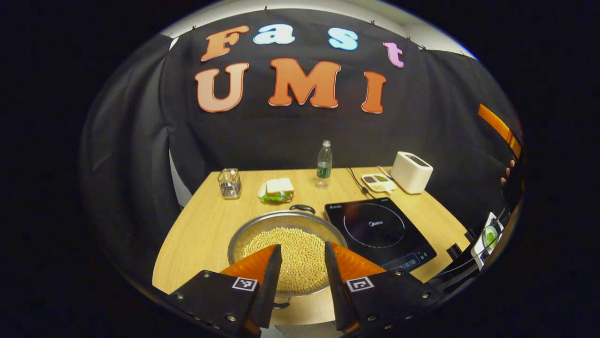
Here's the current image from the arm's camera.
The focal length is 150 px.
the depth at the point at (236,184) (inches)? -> 20.8
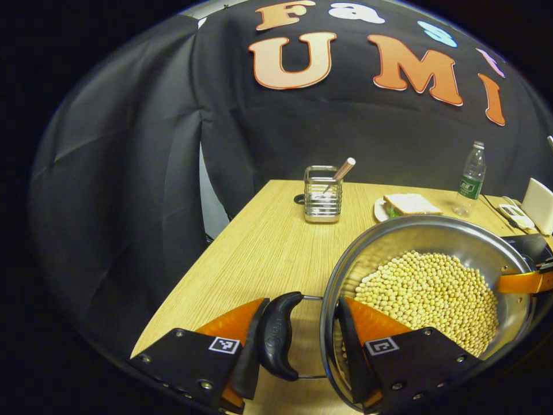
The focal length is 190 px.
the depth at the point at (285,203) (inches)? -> 17.2
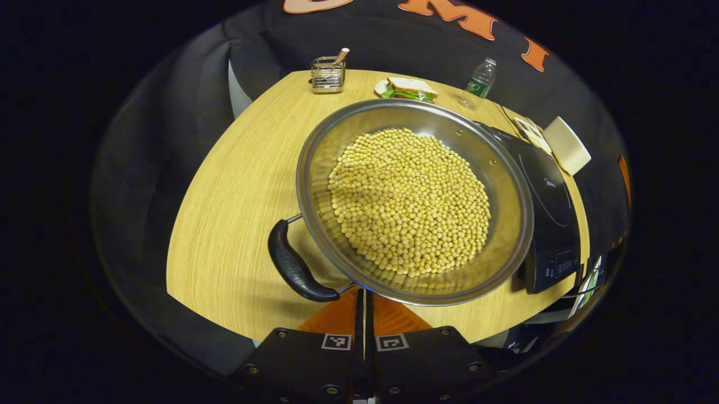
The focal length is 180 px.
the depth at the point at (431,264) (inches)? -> 6.6
